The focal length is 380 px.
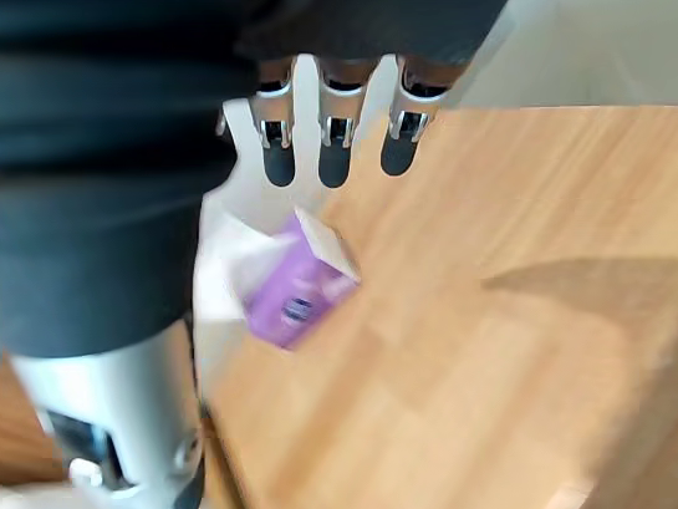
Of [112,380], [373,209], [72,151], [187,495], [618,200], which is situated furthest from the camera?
[373,209]

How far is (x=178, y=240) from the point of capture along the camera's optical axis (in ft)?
0.210

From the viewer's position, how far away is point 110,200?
0.050 metres

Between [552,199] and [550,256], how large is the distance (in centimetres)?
5.4

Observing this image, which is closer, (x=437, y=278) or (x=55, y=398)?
(x=55, y=398)

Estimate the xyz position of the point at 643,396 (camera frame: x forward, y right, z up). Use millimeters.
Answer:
(227, 177, -83)

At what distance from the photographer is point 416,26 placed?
0.229 feet

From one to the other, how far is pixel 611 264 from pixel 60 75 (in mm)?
321

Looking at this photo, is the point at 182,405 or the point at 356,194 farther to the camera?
the point at 356,194

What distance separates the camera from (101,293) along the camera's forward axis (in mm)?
58

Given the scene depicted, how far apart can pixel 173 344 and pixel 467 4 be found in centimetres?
8.2

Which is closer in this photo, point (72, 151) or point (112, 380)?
point (72, 151)

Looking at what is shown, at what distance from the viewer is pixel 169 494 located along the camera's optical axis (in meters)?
0.097

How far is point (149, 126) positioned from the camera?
50 mm

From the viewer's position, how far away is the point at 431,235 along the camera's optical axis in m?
0.413

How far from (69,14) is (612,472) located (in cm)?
30.8

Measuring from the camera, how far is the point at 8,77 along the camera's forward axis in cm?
4.0

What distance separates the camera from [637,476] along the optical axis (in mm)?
232

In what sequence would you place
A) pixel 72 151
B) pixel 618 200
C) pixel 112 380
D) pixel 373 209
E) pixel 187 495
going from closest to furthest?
pixel 72 151
pixel 112 380
pixel 187 495
pixel 618 200
pixel 373 209

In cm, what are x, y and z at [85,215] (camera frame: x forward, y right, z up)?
(5.0, -3.5, 0.5)

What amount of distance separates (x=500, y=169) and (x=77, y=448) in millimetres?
395

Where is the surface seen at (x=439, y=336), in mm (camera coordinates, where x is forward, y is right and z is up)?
(346, 91, -75)

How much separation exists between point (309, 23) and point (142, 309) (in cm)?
5.5
